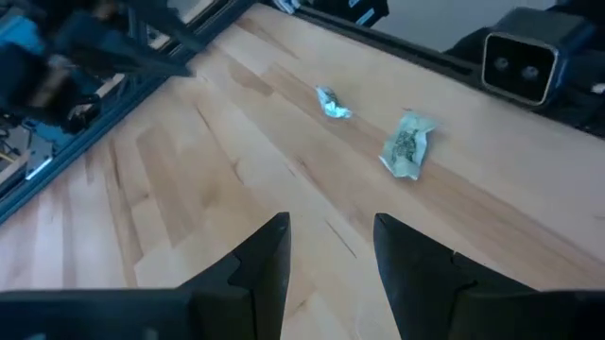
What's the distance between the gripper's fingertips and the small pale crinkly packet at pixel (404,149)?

It measures 13 cm.

